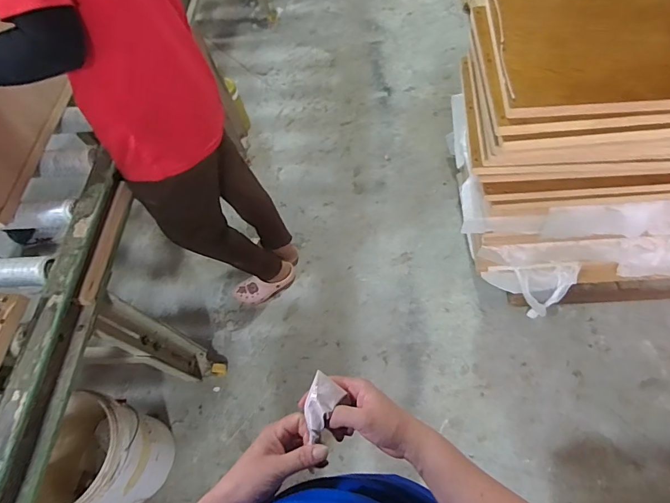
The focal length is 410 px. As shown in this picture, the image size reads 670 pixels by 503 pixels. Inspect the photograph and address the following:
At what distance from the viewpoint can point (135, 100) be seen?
2.808 feet

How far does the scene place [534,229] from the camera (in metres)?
1.102

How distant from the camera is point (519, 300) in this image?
4.569ft

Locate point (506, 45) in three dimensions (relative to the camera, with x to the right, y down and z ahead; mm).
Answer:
(387, -459, 913)

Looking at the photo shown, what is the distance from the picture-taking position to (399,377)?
1.386m

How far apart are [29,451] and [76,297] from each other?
11.56 inches

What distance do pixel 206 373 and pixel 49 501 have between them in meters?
0.506

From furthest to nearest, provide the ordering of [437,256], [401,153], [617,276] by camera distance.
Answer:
1. [401,153]
2. [437,256]
3. [617,276]

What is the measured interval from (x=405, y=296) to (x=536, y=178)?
0.717 metres

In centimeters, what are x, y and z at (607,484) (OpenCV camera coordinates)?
(82.8, 70.6, 113.2)

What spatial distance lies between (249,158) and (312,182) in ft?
1.128

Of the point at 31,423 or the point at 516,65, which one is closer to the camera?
the point at 31,423

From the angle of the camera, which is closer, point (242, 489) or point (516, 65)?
point (242, 489)

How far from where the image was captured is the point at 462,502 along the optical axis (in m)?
0.386

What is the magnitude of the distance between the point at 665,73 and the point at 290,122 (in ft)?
5.235

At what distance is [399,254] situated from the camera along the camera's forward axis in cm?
166.9

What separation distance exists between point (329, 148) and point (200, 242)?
0.937 metres

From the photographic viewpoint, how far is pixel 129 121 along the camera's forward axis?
2.919 ft

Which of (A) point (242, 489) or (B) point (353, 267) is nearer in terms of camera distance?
(A) point (242, 489)

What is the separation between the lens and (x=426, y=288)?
5.096ft

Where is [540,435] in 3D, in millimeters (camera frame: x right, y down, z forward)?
(652, 582, 1207)

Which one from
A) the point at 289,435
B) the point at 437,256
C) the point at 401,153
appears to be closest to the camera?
the point at 289,435

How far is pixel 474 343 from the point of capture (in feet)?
4.606
